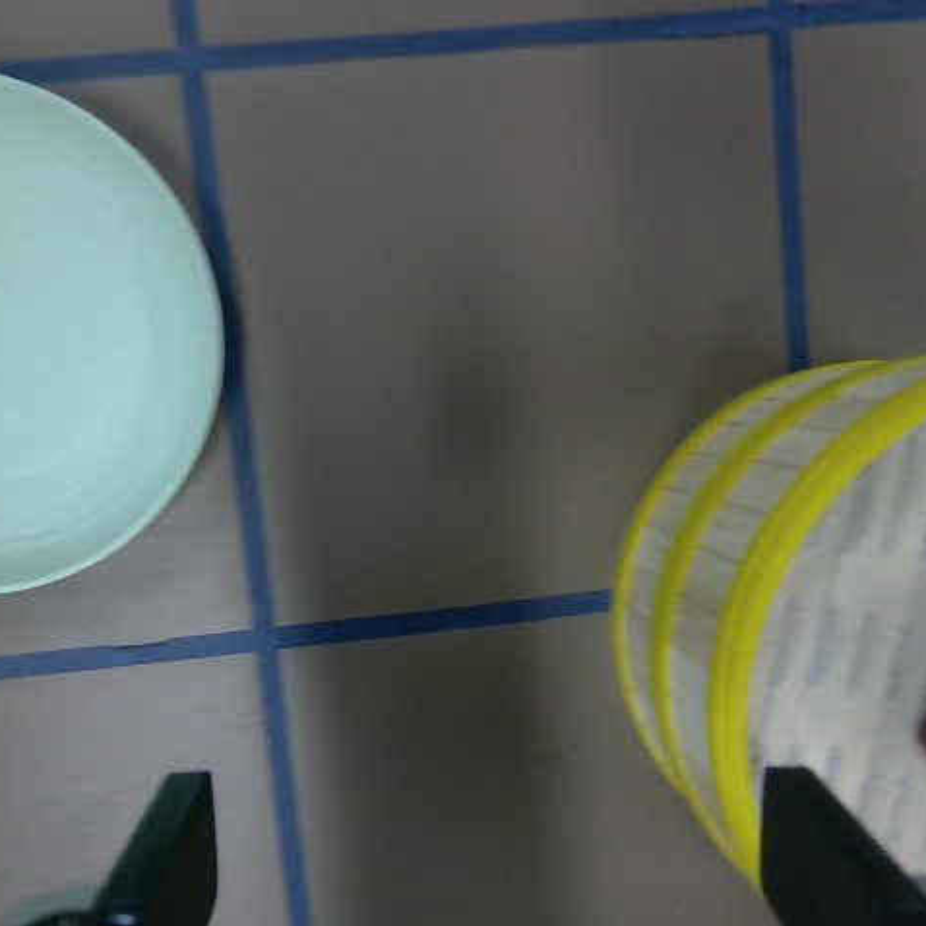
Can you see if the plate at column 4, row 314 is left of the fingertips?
Yes.
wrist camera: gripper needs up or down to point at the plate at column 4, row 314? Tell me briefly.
In the picture, up.
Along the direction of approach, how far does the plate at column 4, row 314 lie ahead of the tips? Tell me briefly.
Roughly 21.7 centimetres ahead of the tips.
